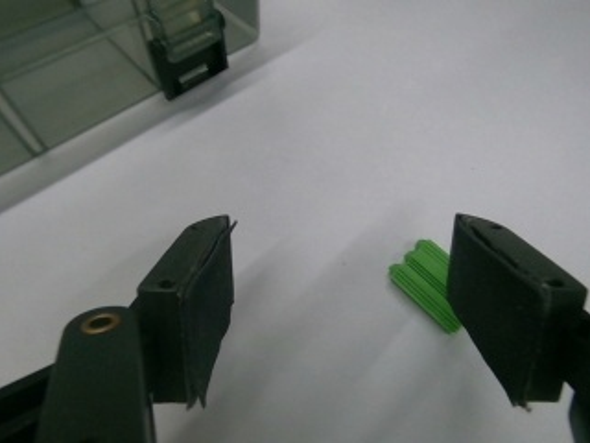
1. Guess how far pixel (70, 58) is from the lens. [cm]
11.6 centimetres.
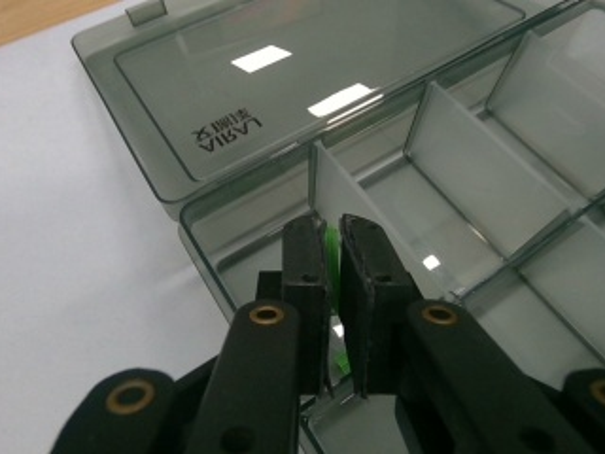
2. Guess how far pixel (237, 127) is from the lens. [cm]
16.6 centimetres.
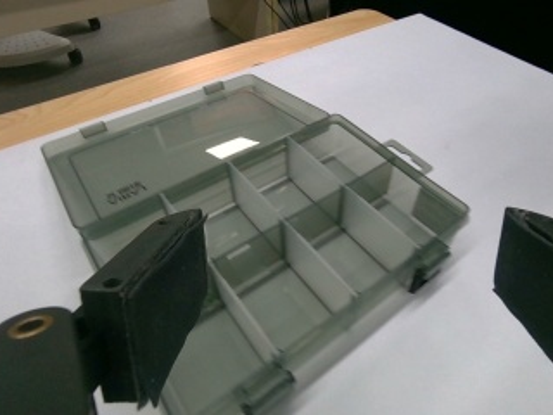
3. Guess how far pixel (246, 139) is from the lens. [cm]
33.3 centimetres.
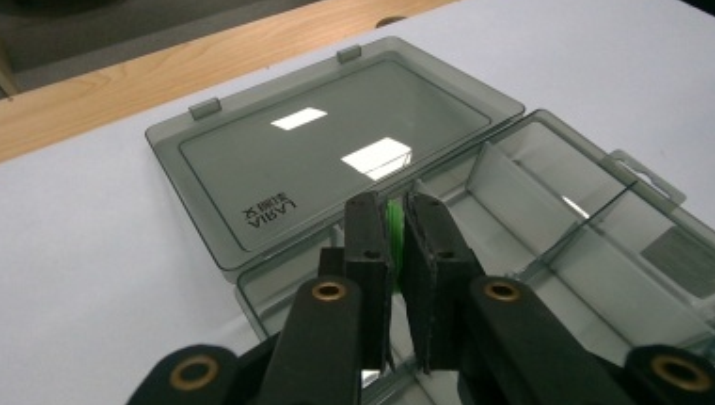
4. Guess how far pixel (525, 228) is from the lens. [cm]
22.4 centimetres.
